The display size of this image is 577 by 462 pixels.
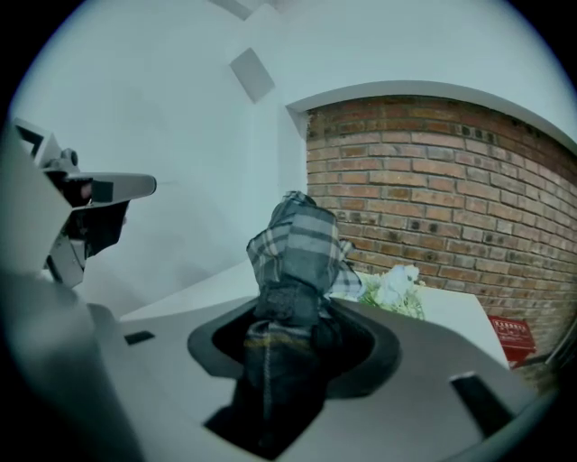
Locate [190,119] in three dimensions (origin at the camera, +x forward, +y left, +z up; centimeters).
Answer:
(33.2, 36.7, 39.4)

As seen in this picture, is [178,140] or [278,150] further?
[278,150]

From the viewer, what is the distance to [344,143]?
0.538 m

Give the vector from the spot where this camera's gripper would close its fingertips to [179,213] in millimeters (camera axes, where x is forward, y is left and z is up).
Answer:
(272, 378, 111)

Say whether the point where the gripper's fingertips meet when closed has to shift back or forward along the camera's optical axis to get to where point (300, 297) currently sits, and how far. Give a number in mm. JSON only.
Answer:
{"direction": "back", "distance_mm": 29}

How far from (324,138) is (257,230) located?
1.845 ft

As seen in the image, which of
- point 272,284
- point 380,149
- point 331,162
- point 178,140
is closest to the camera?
point 272,284

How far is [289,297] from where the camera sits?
78 millimetres

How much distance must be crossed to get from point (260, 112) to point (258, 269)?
71.7 cm

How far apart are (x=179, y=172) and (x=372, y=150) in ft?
2.431

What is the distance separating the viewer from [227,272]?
0.428 m

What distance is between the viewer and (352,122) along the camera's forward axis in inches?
19.36

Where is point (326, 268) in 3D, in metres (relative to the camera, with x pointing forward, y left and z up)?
(0.088, -0.022, -0.025)

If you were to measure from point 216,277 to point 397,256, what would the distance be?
0.717 metres

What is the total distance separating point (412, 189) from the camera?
43.2 cm

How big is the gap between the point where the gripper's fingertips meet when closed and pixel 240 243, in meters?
0.552

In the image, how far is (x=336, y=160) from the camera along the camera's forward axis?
1.896ft

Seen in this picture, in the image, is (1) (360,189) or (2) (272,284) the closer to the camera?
(2) (272,284)

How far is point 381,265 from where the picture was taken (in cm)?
56.1

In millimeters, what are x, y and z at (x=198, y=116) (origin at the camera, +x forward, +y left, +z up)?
(351, 350, 418)

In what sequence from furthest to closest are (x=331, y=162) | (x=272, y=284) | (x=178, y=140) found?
(x=331, y=162) → (x=178, y=140) → (x=272, y=284)

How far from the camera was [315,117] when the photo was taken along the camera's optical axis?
572mm

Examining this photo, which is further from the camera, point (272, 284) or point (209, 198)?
point (209, 198)

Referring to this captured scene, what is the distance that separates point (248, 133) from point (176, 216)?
47.3 cm

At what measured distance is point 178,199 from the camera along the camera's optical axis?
1.214 ft

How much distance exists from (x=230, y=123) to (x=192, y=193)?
34.1cm

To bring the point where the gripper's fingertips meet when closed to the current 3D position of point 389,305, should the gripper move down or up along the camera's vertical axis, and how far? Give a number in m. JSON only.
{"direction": "down", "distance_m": 0.094}
